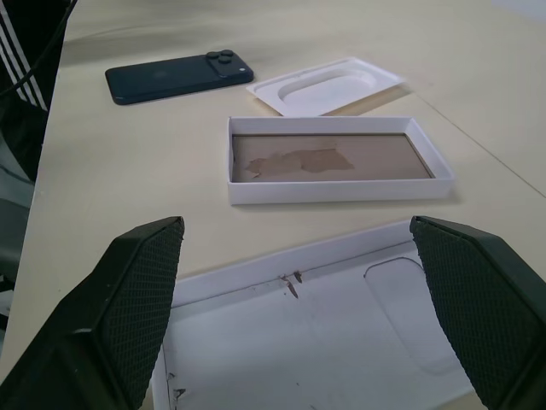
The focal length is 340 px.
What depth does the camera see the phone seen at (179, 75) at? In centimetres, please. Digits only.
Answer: 38.0
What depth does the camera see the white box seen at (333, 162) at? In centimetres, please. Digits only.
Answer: 28.3
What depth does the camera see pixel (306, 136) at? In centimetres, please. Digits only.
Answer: 31.1
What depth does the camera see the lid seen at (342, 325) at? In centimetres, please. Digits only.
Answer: 18.4
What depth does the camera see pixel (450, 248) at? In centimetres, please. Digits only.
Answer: 8.1
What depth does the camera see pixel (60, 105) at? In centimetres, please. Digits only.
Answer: 35.5
